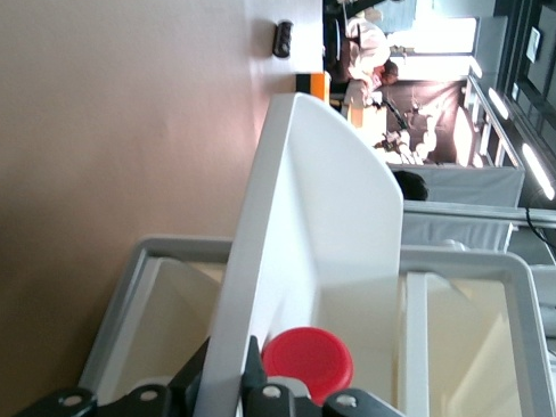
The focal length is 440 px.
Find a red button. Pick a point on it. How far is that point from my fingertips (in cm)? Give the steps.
Where the fingertips would meet: at (229, 359), depth ≈ 16.4 cm
Red button: at (308, 357), depth ≈ 19.9 cm
Forward = object depth - fingertip depth = 19.9 - 16.4 = 3.5 cm
Right of the fingertips ≈ 3.3 cm
Down from the fingertips ≈ 1.2 cm
Straight-line distance = sqrt(forward^2 + right^2 + down^2) = sqrt(3.5^2 + 3.3^2 + 1.2^2) = 5.0 cm
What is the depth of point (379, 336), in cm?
30.4
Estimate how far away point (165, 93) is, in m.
0.40
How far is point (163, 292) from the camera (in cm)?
35.8
